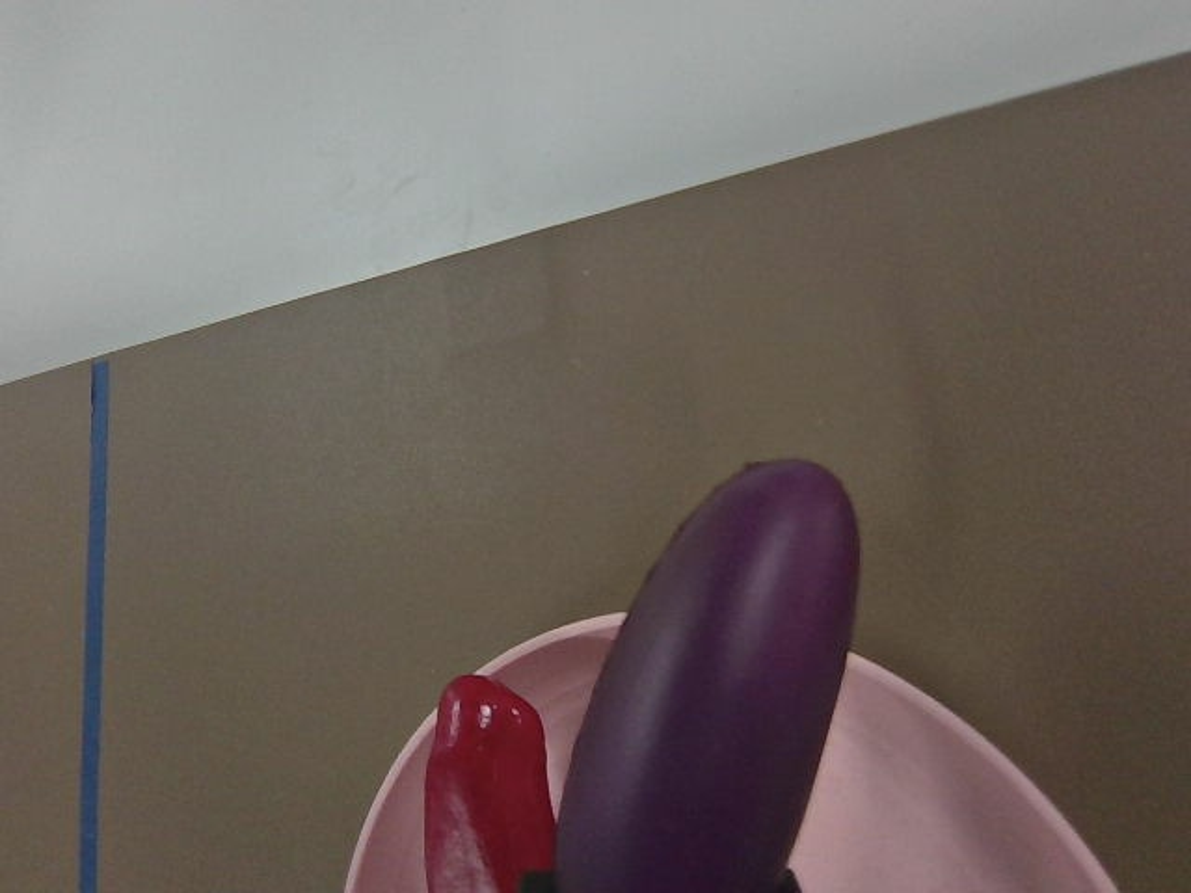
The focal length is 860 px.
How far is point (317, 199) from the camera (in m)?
0.460
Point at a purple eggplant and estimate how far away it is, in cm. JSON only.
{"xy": [717, 687], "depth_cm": 12.1}
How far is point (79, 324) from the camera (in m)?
0.535
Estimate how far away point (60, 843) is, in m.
0.338
